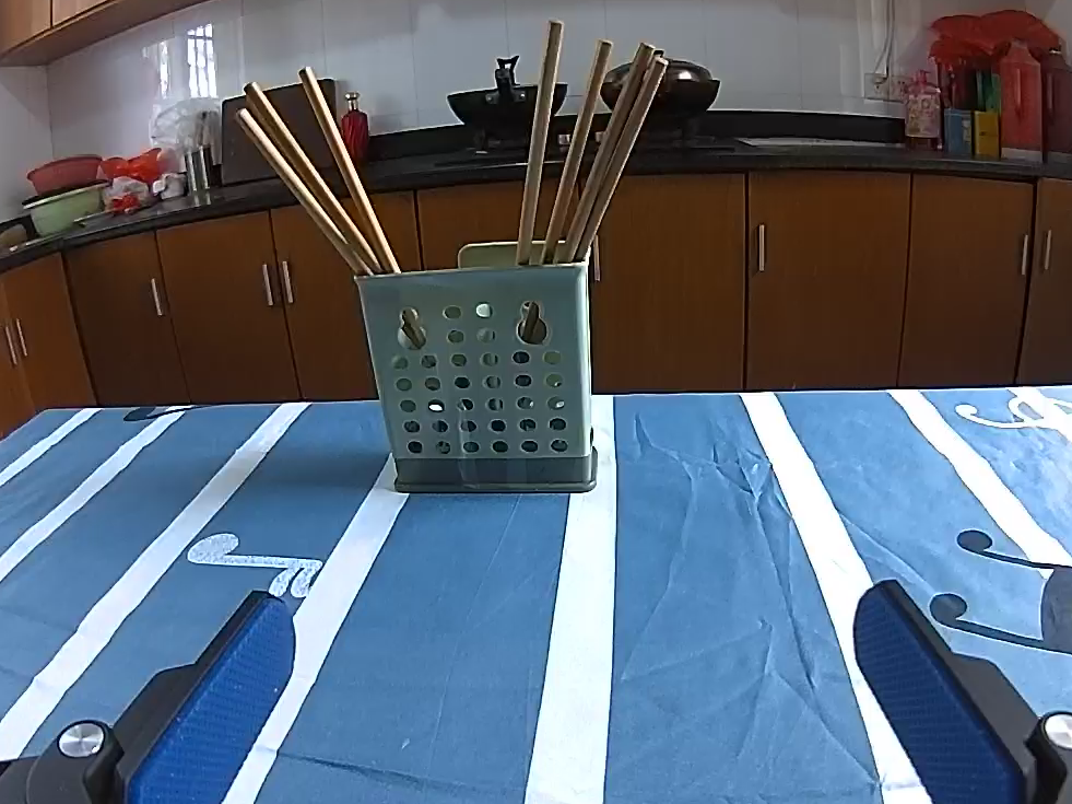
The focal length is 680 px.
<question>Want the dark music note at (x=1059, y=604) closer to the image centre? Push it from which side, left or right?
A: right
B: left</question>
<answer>A</answer>
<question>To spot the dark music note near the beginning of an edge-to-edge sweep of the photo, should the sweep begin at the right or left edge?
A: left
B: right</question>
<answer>B</answer>
